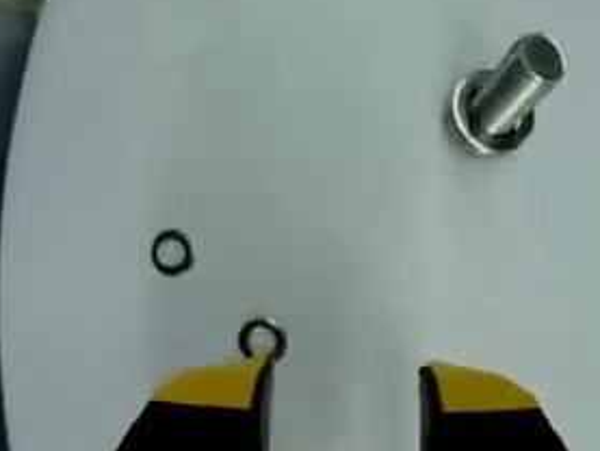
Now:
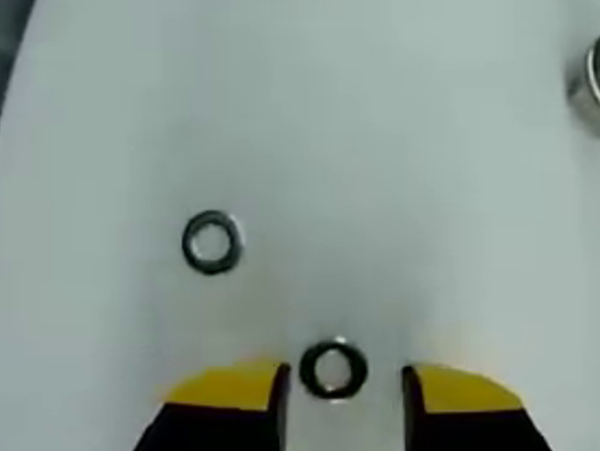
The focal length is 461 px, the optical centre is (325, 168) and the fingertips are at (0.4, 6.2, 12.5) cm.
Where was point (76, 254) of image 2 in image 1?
[77, 268]
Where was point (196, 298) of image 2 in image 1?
[165, 296]
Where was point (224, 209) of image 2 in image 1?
[180, 227]
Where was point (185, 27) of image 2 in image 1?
[144, 87]
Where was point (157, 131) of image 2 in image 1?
[129, 170]
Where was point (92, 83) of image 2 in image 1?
[77, 134]
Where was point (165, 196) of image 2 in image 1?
[138, 219]
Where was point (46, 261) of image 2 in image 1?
[55, 274]
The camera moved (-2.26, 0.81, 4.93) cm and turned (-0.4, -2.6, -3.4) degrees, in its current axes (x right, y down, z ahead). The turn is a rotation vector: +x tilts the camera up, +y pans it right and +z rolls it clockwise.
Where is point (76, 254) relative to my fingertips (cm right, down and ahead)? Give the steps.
Match in image 1: (77, 268)
Lens distortion: too large to triangulate
Estimated depth ≈ 13.5 cm
Right of the camera ≈ -8.2 cm
Down from the camera ≈ 2.9 cm
From the fingertips = (right, down, depth) − fingertips = (-8.2, 2.9, 13.5) − (0.4, 6.2, 12.5) = (-8.6, -3.3, 1.0) cm
Between the fingers? no
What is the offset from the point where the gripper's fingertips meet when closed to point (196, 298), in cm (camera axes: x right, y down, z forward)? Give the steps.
Match in image 1: (165, 296)
Lens distortion: too large to triangulate
Estimated depth ≈ 13.1 cm
Right of the camera ≈ -3.9 cm
Down from the camera ≈ 3.9 cm
From the fingertips = (right, down, depth) − fingertips = (-3.9, 3.9, 13.1) − (0.4, 6.2, 12.5) = (-4.3, -2.3, 0.6) cm
Between the fingers? no
